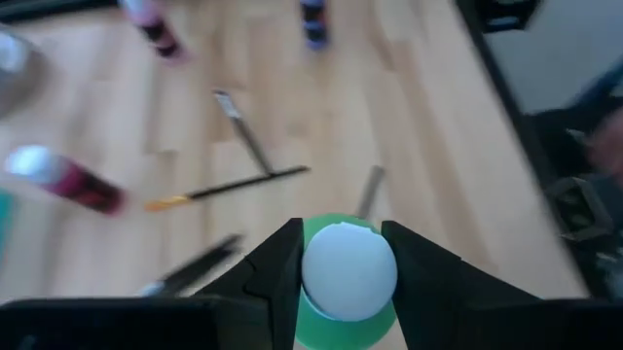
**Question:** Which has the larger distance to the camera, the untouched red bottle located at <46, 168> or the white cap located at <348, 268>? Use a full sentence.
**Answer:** Comparing how far the untouched red bottle located at <46, 168> and the white cap located at <348, 268> are from the camera, the farther is the untouched red bottle.

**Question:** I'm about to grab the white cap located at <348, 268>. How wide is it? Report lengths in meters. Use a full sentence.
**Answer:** A gripper closing on the white cap located at <348, 268> needs an opening of about 0.026 m.

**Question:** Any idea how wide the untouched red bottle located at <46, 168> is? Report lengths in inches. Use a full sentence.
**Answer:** The untouched red bottle located at <46, 168> is roughly 1.3 in across.

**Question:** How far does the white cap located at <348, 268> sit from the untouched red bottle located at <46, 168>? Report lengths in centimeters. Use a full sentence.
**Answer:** The actual distance between the untouched red bottle located at <46, 168> and the white cap located at <348, 268> is close to 28.7 cm.

